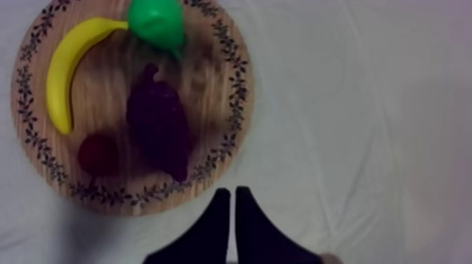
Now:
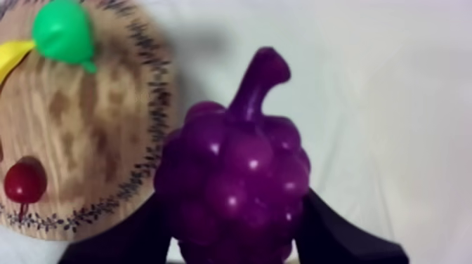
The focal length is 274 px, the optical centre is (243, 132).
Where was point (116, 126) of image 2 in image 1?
[197, 111]
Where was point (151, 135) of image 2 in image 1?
[229, 125]
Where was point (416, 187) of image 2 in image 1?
[427, 193]
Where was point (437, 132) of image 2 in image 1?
[450, 145]
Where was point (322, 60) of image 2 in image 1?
[361, 77]
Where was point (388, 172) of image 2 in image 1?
[404, 179]
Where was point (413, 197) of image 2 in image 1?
[424, 202]
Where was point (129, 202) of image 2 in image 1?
[199, 182]
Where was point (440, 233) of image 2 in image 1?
[445, 236]
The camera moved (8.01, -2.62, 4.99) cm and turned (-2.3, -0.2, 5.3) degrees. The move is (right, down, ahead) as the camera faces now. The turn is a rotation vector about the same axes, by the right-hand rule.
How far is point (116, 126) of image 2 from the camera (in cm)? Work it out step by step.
In image 1: (197, 111)
Lens distortion: too large to triangulate
Depth by eye ≈ 27.5 cm
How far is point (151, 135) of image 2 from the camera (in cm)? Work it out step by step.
In image 1: (229, 125)
Lens distortion: small
Without the rotation = (229, 125) rotated by (2.3, 0.2, -5.3) degrees = (229, 115)
Shift in x = 229 - 151 = 78 px
Pixels from centre = 229 - 243 = -14 px
Depth = (focal length * move right - pixels from centre * move ahead) / shift = (274 * 8.01 - (-14) * 4.99) / 78 = (2194.74 - (-69.86)) / 78 = 2264.6 / 78 = 29.0 cm
